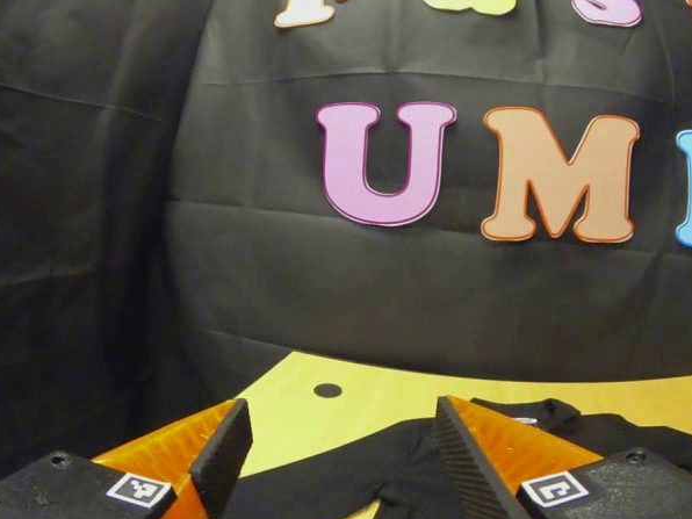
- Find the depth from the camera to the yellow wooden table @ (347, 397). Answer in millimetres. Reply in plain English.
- Estimated at 594mm.
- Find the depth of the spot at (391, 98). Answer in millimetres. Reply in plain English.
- Estimated at 712mm.
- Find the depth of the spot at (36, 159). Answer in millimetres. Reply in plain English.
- Estimated at 469mm.
